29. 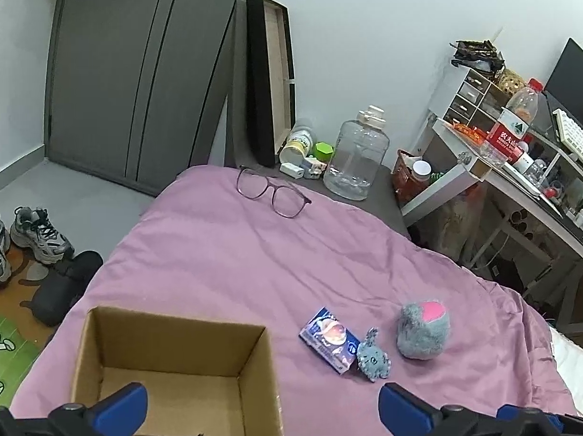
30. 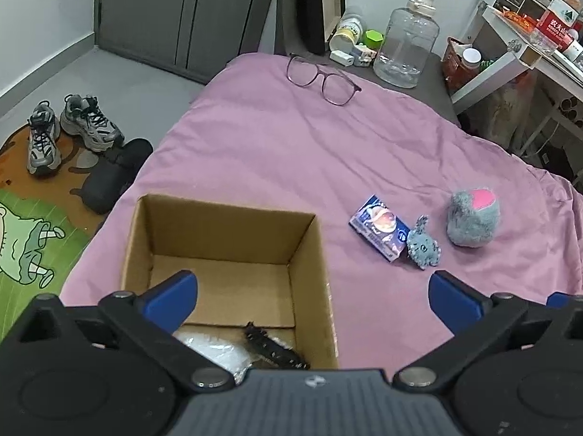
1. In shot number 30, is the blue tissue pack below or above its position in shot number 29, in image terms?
above
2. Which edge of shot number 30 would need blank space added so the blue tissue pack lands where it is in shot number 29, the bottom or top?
top
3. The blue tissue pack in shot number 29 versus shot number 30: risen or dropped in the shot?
dropped
